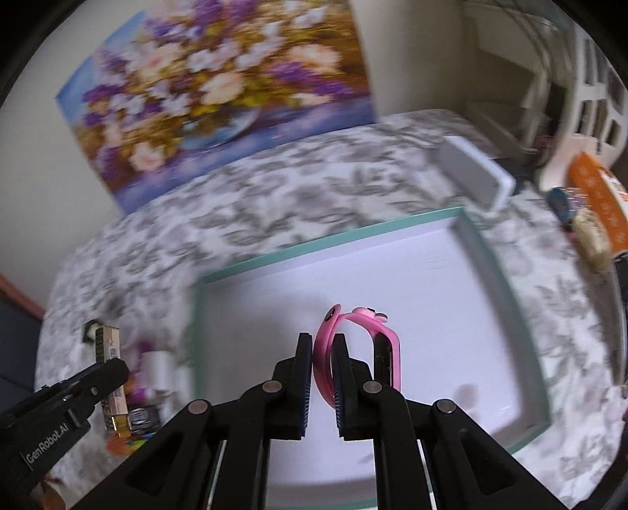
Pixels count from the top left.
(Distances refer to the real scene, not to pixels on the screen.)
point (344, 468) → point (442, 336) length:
5 inches
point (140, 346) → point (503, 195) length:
19 inches
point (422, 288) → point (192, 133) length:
17 inches
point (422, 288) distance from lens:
8 inches
